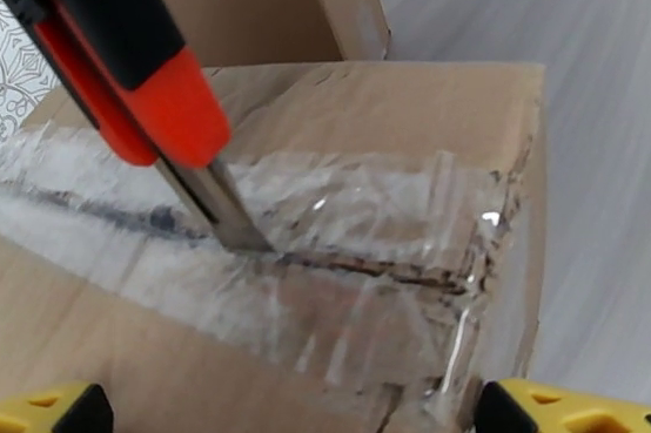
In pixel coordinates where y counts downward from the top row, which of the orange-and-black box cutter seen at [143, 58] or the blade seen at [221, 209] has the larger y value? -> the blade
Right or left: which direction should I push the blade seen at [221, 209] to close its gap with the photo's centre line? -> right
